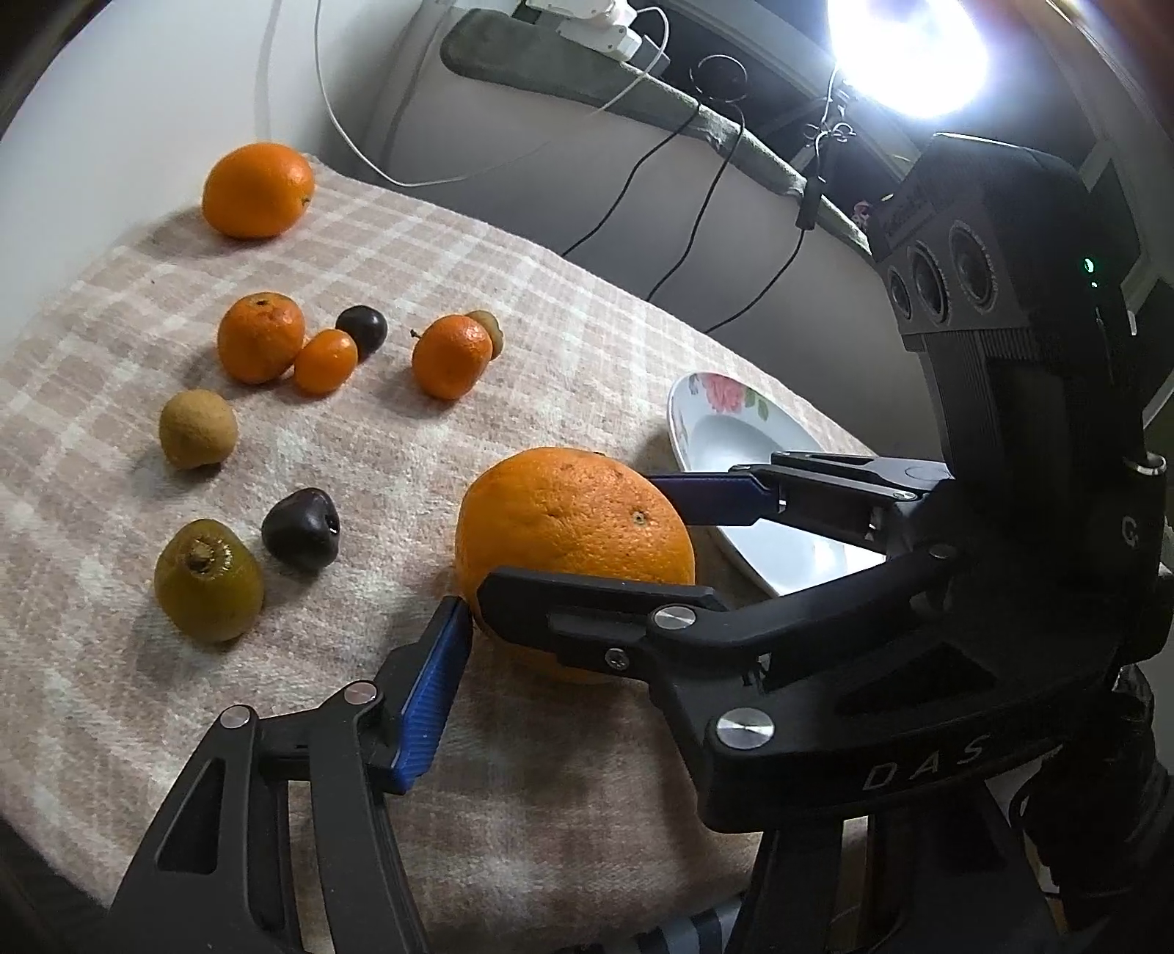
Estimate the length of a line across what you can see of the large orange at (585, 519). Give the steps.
Real size ≈ 6.1 cm
Edge pixels: (456, 537), (672, 508)
Apparent size = √((672 - 456)² + (537 - 508)²) = 218 px
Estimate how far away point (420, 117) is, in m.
0.359
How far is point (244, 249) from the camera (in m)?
0.183
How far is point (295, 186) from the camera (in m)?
0.182
